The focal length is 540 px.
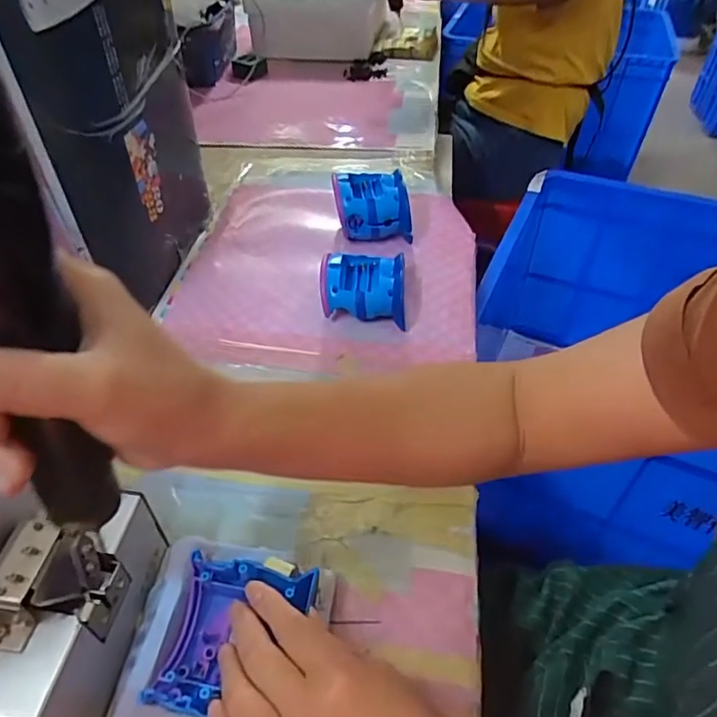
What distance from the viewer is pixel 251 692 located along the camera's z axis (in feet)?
0.899

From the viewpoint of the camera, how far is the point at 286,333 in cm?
52.9

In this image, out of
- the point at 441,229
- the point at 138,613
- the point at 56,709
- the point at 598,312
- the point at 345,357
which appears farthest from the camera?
the point at 598,312

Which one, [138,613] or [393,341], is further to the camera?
[393,341]

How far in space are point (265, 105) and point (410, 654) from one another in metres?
0.948

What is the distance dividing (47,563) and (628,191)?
0.869 metres

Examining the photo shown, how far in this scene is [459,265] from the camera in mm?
616

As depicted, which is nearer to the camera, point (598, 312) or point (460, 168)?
point (598, 312)

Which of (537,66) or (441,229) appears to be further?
(537,66)

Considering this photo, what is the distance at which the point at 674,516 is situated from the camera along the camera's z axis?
0.605 m

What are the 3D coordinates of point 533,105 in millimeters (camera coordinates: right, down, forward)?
(370, -536, 1132)

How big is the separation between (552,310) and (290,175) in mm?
574

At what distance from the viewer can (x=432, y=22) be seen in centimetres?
138.2

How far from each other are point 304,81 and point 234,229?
53.1 centimetres

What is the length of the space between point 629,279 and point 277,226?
2.117 ft

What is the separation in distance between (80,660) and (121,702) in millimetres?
39

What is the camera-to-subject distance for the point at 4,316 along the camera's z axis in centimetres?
18.1

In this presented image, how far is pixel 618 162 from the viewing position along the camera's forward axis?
1.475 metres

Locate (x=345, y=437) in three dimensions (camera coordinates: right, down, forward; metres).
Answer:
(-0.007, 0.042, 0.285)

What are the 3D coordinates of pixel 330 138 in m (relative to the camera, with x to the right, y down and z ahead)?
(-0.044, -0.350, 0.846)

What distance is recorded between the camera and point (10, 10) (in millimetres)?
342

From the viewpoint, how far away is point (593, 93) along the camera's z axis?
1.192 metres

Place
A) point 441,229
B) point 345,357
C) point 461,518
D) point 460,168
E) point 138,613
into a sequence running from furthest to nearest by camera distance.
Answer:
point 460,168
point 441,229
point 345,357
point 461,518
point 138,613
